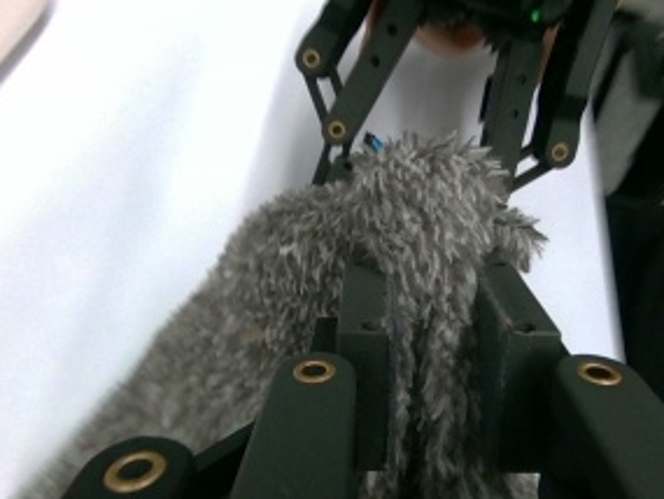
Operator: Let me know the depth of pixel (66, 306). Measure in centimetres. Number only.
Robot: 19.8
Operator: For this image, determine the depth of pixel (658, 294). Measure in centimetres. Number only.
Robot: 29.5
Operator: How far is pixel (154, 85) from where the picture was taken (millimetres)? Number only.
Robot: 245
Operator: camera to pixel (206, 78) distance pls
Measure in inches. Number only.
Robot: 9.8
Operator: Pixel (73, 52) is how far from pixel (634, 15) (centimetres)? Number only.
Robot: 144.7
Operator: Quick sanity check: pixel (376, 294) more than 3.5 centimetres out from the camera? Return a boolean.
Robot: True
